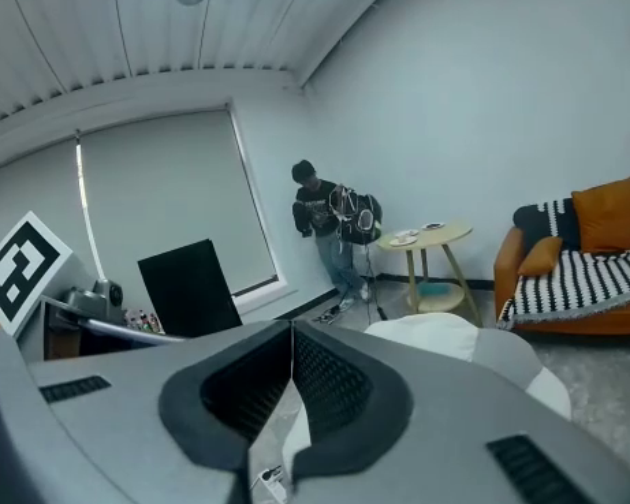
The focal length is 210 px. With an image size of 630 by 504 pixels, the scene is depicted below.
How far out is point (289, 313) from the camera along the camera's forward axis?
220.5 cm

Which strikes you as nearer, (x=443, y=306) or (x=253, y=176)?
(x=443, y=306)

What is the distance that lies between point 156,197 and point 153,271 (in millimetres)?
1317

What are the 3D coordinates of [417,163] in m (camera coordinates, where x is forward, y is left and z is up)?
(1.623, -0.919, 0.750)

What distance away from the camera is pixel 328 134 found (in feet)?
7.39

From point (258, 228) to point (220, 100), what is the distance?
60.82 inches

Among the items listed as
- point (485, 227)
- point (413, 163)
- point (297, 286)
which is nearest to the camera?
point (485, 227)

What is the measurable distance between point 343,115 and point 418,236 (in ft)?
5.47

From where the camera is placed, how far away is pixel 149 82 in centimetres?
122.0

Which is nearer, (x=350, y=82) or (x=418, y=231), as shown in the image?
(x=418, y=231)

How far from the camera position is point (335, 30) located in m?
1.38

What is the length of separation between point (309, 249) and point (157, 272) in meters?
1.65

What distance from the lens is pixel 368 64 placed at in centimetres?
149.3

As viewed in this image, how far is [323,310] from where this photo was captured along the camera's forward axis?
2.25m

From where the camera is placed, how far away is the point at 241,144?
1949mm

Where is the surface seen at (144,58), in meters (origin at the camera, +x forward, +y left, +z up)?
(0.979, 1.542, 1.719)

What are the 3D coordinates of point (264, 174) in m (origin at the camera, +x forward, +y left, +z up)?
(2.009, 0.527, 0.812)

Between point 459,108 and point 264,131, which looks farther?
point 264,131

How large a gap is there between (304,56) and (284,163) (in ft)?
4.61

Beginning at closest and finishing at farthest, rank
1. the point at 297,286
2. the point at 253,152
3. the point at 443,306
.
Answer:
the point at 443,306 → the point at 253,152 → the point at 297,286

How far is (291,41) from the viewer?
1520 mm

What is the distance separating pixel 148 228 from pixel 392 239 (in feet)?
6.93

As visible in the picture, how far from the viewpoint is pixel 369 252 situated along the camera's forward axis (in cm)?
252.1
